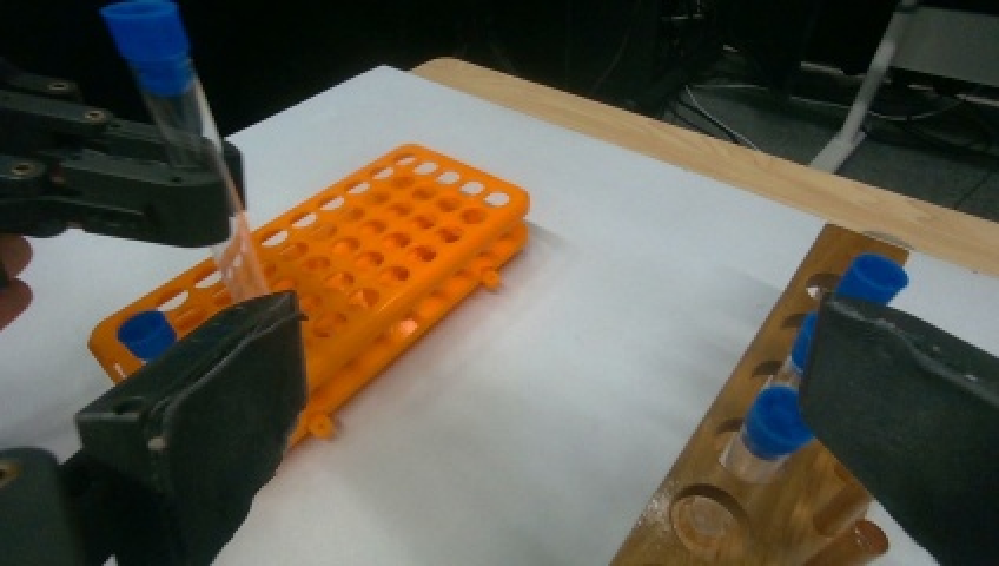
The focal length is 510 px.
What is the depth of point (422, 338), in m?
0.319
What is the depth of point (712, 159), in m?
0.473
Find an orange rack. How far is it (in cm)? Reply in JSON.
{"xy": [382, 251], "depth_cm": 30.6}
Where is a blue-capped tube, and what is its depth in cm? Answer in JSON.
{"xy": [163, 34], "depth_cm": 12.4}
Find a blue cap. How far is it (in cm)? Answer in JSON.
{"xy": [776, 430], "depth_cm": 13.4}
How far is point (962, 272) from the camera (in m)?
0.328
